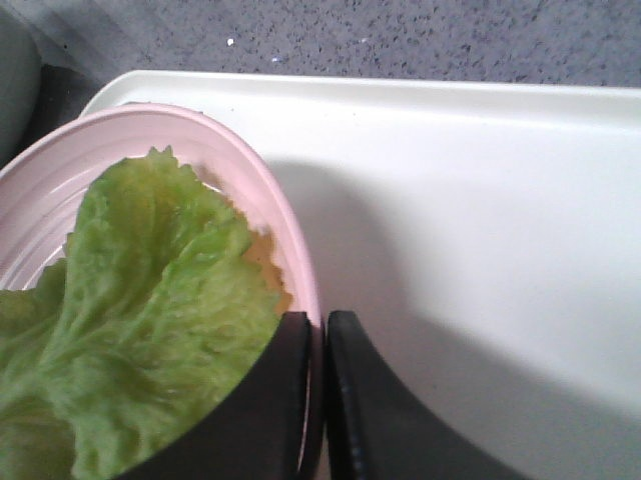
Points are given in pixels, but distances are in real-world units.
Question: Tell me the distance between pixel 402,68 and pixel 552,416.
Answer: 15.9 centimeters

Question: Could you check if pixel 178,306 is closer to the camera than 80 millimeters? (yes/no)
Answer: No

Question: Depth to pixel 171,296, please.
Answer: 15.4 centimeters

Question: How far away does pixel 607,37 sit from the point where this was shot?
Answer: 19.0 centimeters

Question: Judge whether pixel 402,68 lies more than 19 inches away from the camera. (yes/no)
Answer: No

